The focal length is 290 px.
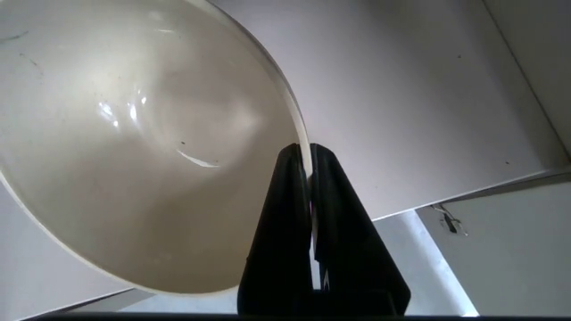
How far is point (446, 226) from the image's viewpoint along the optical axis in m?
0.40

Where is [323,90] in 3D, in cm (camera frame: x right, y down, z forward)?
(3.6, -6.2, 26.4)

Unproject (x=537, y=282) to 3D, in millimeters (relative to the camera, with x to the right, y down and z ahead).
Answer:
(232, 113, 266)

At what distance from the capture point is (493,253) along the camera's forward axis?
312 mm

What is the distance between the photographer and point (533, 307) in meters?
0.29

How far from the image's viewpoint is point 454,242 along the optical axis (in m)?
0.40

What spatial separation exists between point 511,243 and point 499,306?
5.71 inches

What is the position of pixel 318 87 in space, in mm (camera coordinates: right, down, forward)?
(32, -65, 265)

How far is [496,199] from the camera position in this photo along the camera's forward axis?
0.864ft

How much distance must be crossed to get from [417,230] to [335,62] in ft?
1.43

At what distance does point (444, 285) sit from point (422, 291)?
0.136 feet

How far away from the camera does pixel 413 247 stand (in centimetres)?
56.6

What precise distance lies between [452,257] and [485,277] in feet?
0.23

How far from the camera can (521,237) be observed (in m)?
0.26

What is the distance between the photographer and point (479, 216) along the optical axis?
0.30 meters

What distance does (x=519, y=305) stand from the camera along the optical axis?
315 mm
